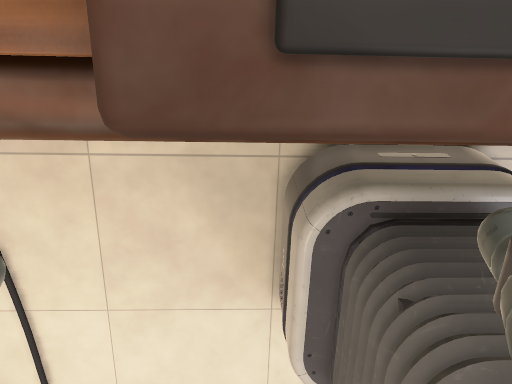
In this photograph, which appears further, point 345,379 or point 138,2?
point 345,379

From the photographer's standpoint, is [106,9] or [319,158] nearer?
[106,9]

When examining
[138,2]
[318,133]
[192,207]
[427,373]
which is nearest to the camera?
[138,2]

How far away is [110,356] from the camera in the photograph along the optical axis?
3.926 ft

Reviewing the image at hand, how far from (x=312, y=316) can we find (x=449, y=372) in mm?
379

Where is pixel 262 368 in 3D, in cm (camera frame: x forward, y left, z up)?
(123.7, -1.7, -46.7)

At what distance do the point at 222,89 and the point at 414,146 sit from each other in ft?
2.87

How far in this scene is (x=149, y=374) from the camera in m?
1.23

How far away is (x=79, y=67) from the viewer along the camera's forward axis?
234 millimetres

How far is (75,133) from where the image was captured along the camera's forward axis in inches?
9.73

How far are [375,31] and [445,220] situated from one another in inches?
27.76

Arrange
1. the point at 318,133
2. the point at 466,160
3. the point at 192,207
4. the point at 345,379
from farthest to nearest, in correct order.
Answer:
1. the point at 192,207
2. the point at 466,160
3. the point at 345,379
4. the point at 318,133

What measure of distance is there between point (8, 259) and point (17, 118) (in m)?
0.96

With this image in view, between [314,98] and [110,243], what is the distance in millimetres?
985

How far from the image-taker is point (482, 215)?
78.6 centimetres

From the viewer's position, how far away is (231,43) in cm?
14.7

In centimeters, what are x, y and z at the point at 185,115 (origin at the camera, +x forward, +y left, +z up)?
(15.6, 2.3, 2.5)

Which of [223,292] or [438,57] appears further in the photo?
[223,292]

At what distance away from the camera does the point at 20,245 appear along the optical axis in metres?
1.06

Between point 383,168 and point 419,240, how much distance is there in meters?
0.17

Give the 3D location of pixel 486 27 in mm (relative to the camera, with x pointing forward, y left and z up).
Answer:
(141, -70, 50)

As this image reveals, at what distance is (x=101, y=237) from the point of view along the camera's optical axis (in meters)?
1.06

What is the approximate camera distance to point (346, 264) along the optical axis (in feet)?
2.62
